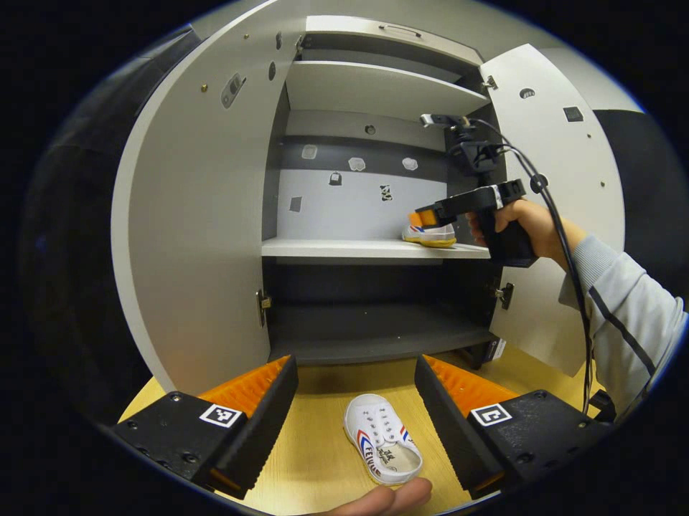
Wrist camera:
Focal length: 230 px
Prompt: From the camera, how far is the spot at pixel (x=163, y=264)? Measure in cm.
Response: 10.4 cm

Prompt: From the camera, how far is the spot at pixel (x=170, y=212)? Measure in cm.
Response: 10.7 cm

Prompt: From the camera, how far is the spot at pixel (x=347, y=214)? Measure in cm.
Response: 59.3 cm

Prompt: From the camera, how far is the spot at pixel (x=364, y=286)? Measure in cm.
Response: 60.4 cm

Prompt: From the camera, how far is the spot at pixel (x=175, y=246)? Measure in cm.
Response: 11.7 cm

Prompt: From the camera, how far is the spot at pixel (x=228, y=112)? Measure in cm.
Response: 14.6 cm

